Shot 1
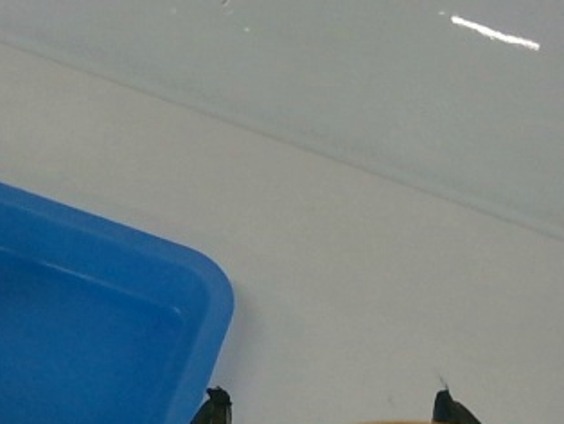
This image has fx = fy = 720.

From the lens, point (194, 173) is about 490 mm away.
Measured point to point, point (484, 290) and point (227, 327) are 196 mm apart.
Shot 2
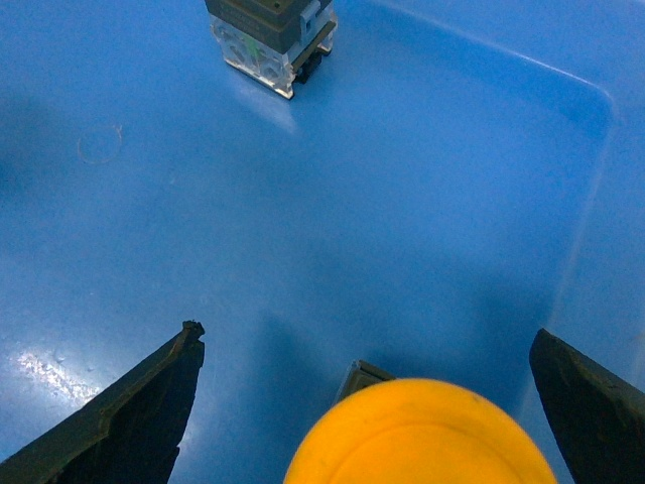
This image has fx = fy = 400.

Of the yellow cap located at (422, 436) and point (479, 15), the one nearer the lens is the yellow cap located at (422, 436).
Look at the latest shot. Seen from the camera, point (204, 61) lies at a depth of 157 mm.
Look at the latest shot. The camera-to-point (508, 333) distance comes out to 127 mm.
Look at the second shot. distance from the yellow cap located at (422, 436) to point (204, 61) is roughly 155 mm
